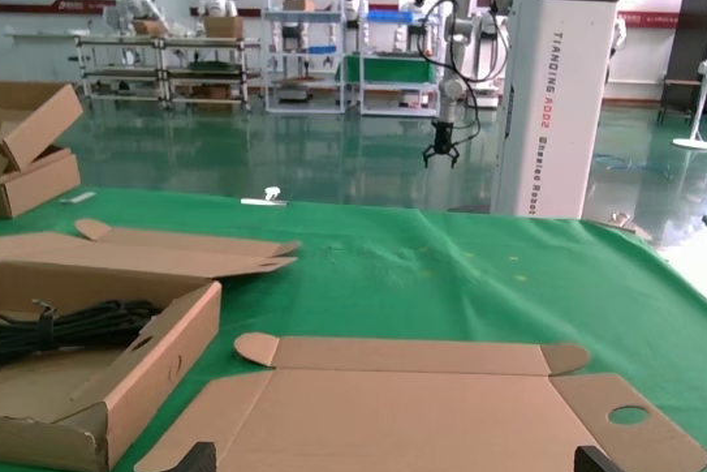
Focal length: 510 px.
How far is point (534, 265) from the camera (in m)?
0.608
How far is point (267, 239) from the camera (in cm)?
65.6
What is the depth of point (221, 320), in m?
0.471
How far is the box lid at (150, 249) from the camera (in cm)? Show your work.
True size ≈ 30.9 cm
Endpoints: (1, 236), (290, 262)
Size in the image = sqrt((290 - 1)^2 + (262 - 236)^2) = 290 px
Distance from the camera = focal length * true size / size in the image = 510 * 30.9 / 290 = 54.3 cm
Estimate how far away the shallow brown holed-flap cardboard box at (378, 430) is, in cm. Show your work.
True size ≈ 33.5 cm
Endpoints: (175, 423), (693, 441)
Size in the image = sqrt((693 - 175)^2 + (441 - 423)^2) = 518 px
Distance from the camera = focal length * true size / size in the image = 510 * 33.5 / 518 = 33.0 cm
